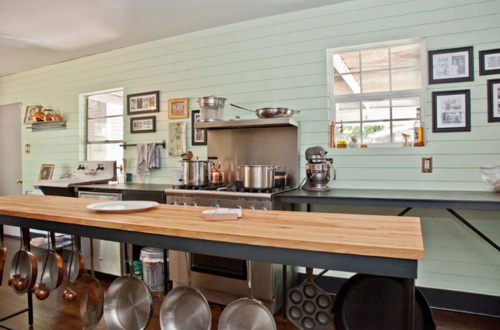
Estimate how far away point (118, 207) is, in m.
1.684
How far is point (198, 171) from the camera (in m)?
3.283
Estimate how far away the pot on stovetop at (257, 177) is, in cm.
288.7
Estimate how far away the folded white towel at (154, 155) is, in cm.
416.4
